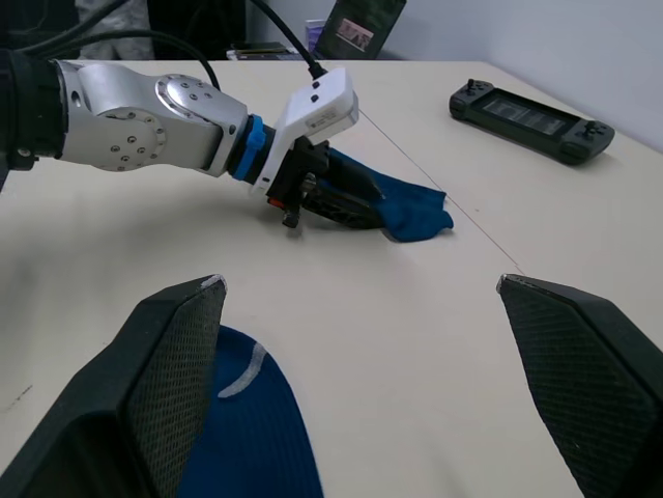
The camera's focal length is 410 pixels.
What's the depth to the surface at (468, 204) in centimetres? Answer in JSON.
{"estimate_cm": 41.0}
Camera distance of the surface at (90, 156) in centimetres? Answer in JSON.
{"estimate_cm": 25.5}
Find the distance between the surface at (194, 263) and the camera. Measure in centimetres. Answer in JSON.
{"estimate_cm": 28.9}
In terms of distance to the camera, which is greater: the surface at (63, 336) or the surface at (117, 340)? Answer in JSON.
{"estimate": "surface at (63, 336)"}
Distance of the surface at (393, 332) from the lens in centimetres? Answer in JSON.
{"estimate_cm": 26.6}
